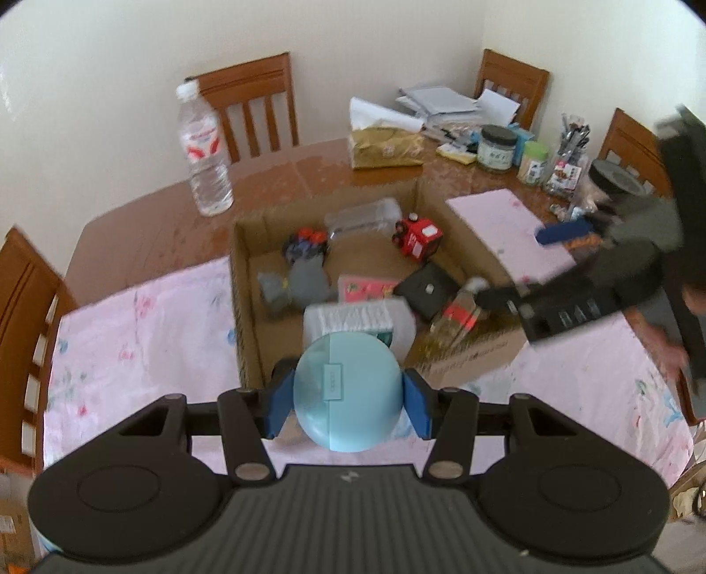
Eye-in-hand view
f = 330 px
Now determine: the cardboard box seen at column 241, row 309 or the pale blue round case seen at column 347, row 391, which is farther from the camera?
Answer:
The cardboard box, by depth.
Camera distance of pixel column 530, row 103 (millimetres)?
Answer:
I'd say 1017 mm.
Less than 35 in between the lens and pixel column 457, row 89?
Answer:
No
